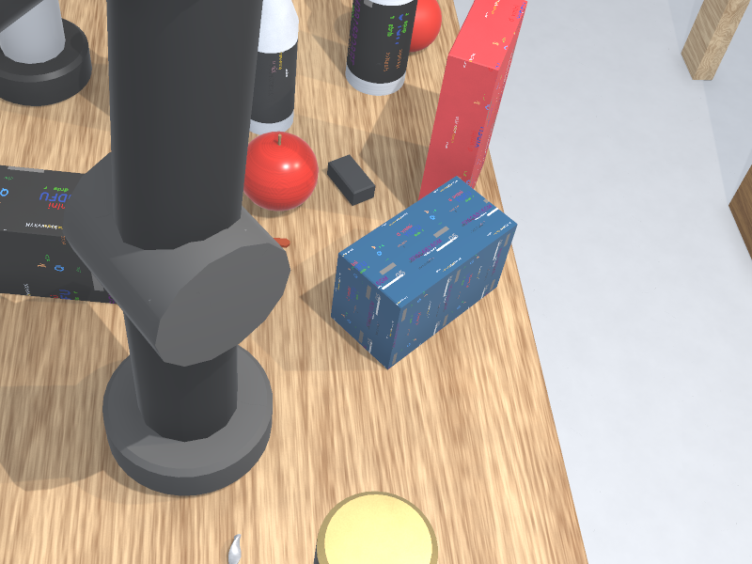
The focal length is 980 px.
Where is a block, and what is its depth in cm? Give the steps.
Location: (351, 180)
Opposite edges: (335, 159), (366, 199)
Span in pixels = √((366 − 335)² + (199 − 159)²) = 51 px
Actual span ≈ 4.5 cm
Distance from the camera = focal length × actual span / span in pixels = 980 × 4.5 / 51 = 86.5 cm
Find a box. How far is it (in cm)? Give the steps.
Location: (420, 270)
Opposite edges: (342, 327), (498, 209)
Span in pixels = √((498 − 342)² + (327 − 209)²) = 196 px
Actual span ≈ 14.9 cm
Distance from the camera = focal length × actual span / span in pixels = 980 × 14.9 / 196 = 74.5 cm
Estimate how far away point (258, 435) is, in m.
0.661
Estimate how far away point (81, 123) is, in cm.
87.1
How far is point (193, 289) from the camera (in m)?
0.497
